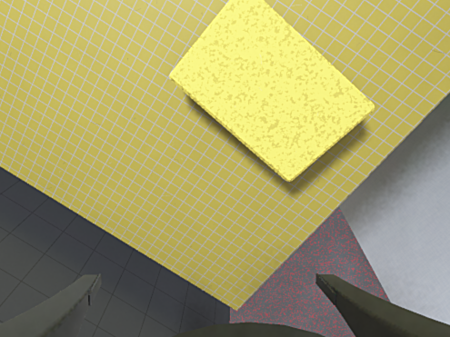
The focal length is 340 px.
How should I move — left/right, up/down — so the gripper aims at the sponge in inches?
Right 1.4 inches, then up 3.1 inches
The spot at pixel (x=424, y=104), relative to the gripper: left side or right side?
Right
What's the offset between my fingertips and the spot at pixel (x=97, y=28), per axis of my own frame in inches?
Left 2.6 inches, then up 4.8 inches, then forward 4.0 inches
